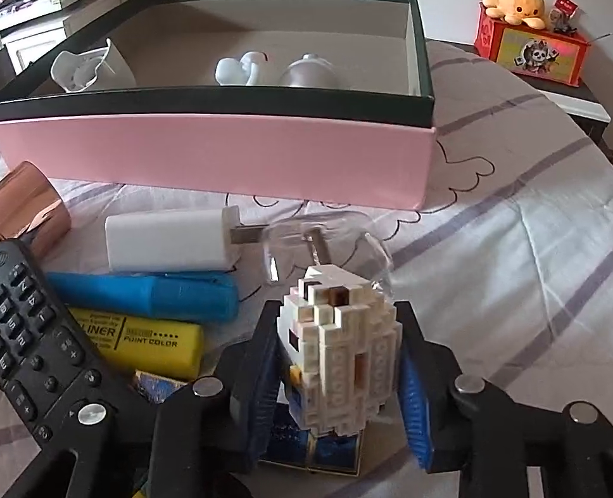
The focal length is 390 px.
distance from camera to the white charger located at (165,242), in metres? 0.136 m from the camera.
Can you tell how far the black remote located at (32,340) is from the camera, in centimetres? That's 10.5 cm.
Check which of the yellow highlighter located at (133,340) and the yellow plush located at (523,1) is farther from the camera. It's the yellow plush.
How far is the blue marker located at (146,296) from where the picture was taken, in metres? It's 0.134 m away.
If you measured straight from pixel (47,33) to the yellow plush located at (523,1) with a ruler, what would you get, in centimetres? Roughly 129.0 cm.
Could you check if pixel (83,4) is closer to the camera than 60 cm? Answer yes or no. No
